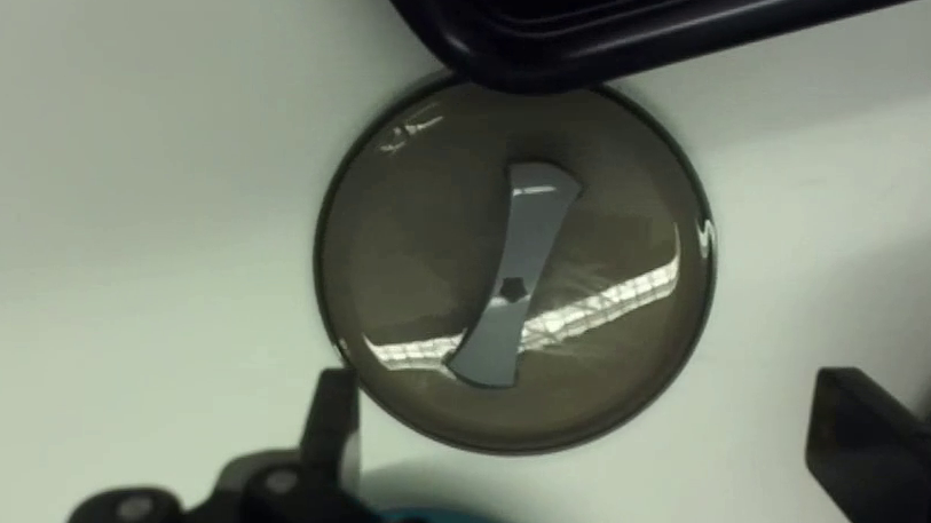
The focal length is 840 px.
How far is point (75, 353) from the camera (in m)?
0.259
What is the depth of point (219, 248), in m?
0.246
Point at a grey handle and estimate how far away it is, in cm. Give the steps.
Location: (526, 251)
Opposite edges: (479, 385), (549, 164)
Span in the image = √((549 − 479)² + (385 − 164)²) = 232 px
Real span ≈ 6.8 cm
Distance = focal length × real span ÷ span in the image = 840 × 6.8 ÷ 232 = 24.6 cm
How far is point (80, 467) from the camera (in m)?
0.270
